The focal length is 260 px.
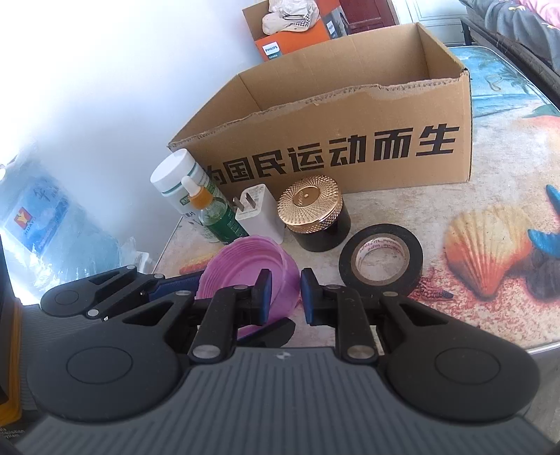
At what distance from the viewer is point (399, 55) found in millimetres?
306

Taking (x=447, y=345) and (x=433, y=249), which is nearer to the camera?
(x=447, y=345)

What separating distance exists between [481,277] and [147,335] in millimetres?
208

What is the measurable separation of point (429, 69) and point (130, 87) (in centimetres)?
96.0

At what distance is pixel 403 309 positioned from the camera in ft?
0.257

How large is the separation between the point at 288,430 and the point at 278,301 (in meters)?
0.099

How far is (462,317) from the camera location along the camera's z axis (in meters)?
0.142

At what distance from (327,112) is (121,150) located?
33.49 inches

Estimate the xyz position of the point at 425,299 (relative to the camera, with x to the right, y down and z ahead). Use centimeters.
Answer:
(10.5, 6.3, 16.5)

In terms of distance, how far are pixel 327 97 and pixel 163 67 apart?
1025 mm

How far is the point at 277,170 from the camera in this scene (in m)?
0.268

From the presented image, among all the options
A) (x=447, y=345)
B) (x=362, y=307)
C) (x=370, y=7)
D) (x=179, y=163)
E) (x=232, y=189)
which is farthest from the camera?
(x=370, y=7)

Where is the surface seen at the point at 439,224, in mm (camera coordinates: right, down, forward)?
(135, 9, 198)

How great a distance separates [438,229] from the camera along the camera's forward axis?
0.195 m

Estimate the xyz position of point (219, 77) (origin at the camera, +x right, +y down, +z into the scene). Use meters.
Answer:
(-0.321, -0.690, 1.164)

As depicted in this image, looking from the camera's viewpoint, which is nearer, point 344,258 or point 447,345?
point 447,345

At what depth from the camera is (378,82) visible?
35.4 cm

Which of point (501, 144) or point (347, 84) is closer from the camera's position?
point (501, 144)

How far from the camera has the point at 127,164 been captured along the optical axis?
803mm

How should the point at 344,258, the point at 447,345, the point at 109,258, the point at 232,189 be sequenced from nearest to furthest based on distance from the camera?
the point at 447,345, the point at 344,258, the point at 232,189, the point at 109,258

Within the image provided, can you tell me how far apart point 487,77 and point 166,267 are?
23.22 inches

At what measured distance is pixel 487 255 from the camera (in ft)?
0.518

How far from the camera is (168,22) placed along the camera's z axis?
2.842ft
